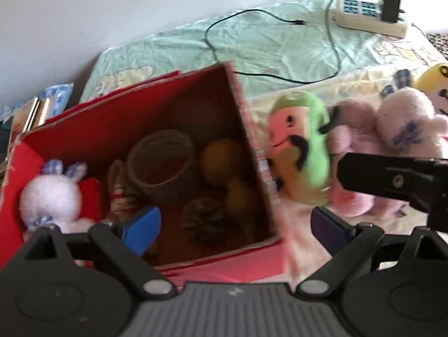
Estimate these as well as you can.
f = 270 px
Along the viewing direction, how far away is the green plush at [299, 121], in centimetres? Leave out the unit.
27.3
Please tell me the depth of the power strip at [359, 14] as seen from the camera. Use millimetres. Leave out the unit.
458
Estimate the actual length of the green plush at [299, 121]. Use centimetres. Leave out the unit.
12.0
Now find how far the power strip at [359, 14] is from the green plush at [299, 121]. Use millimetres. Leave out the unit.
354
